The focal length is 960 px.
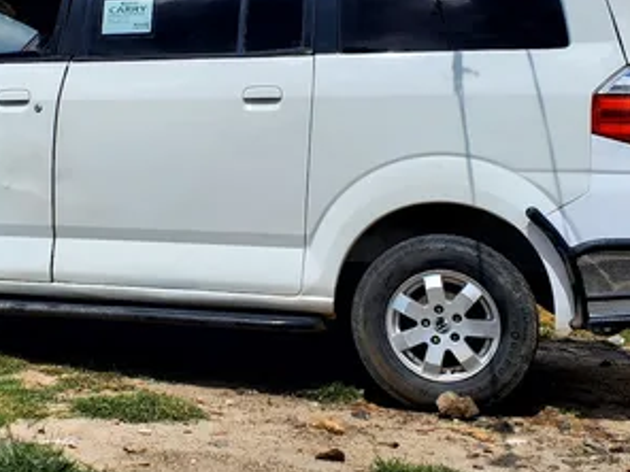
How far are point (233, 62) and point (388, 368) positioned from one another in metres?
1.64

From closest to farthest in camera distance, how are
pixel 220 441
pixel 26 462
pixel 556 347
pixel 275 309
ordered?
pixel 26 462, pixel 220 441, pixel 275 309, pixel 556 347

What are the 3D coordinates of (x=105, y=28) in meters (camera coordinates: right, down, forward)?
(-1.10, -1.09, 4.92)

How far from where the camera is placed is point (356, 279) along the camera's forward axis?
4902 millimetres

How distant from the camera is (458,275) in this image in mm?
4545

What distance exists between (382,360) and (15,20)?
8.99 ft

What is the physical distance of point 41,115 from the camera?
16.0ft

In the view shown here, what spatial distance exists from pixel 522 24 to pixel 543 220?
0.91 meters

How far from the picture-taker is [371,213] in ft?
15.1

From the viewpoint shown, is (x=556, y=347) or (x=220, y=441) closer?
(x=220, y=441)

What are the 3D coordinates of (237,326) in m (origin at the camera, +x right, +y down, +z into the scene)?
(-0.38, 0.44, 4.72)

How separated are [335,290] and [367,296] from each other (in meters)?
0.18

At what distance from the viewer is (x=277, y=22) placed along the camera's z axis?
471 cm

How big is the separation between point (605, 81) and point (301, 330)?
70.1 inches

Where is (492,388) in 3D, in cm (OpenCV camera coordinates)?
(79, 68, 457)

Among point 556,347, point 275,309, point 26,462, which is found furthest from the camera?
point 556,347

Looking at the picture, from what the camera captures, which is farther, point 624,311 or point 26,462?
point 624,311

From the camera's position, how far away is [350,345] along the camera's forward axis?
5938 millimetres

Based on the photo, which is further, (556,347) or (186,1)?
(556,347)

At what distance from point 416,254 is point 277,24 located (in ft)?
4.27

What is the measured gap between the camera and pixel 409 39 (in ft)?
15.1

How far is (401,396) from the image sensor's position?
15.2 feet

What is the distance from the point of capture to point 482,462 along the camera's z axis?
3935 millimetres
